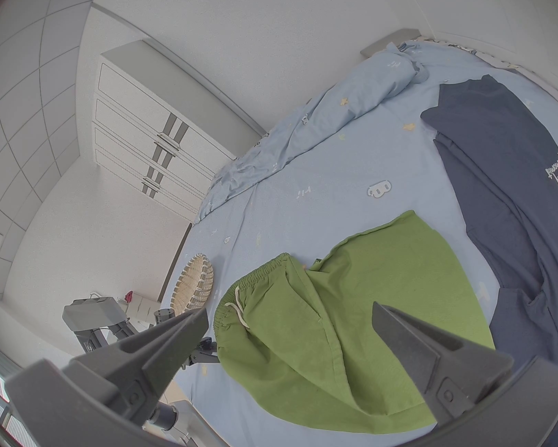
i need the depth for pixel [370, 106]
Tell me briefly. It's roughly 0.466 m from the lens.
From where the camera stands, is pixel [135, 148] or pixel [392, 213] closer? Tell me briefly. Pixel [392, 213] is closer.
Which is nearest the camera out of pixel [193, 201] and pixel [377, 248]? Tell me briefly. Pixel [377, 248] is closest.
